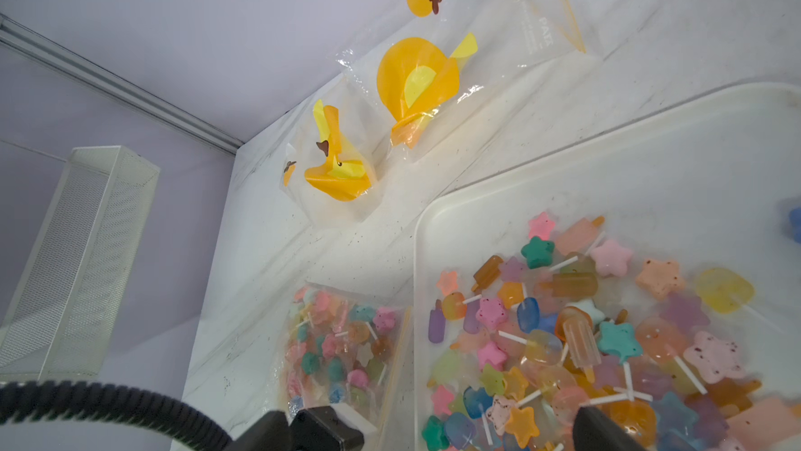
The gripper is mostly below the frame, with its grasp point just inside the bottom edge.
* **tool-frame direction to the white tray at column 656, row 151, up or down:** Up
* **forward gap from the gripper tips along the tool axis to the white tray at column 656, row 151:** 15 centimetres
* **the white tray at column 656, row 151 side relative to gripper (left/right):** Right
